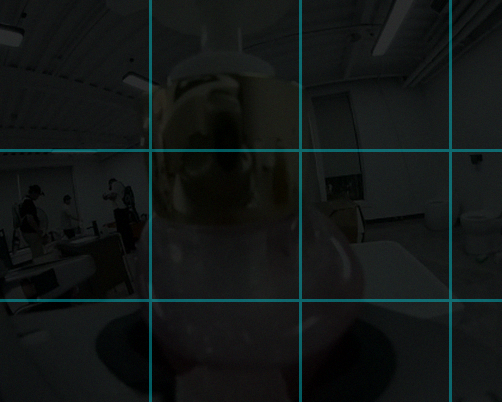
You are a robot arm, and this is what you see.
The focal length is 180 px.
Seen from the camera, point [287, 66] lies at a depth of 2.58 m.
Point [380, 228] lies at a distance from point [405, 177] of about 1.09 m.
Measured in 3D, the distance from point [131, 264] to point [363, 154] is 4.68 m.
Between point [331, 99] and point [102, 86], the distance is 4.05 m.
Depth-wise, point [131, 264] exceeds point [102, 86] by 0.80 m.
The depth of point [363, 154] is 3.03 m.
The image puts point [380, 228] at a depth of 2.81 m.
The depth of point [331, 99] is 3.15 m.
